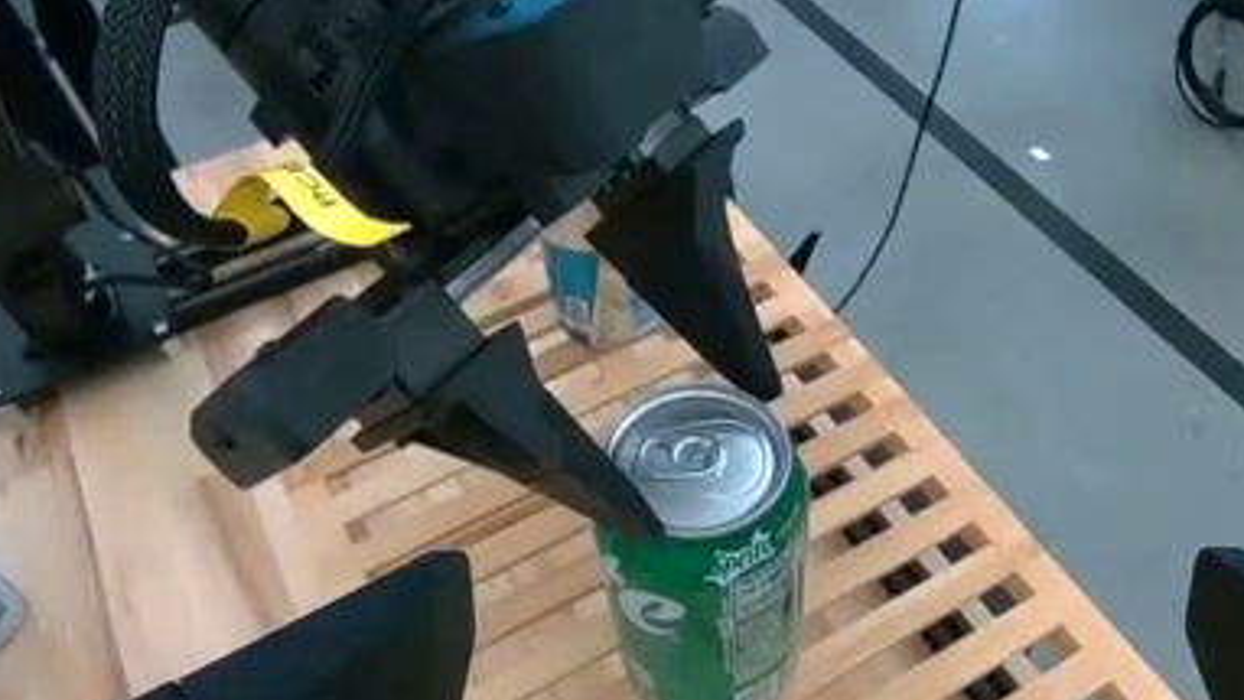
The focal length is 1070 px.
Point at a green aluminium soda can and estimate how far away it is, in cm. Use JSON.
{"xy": [705, 581], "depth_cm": 30.2}
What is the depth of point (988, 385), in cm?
175.1
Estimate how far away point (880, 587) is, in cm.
42.6
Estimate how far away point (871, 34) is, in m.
2.419
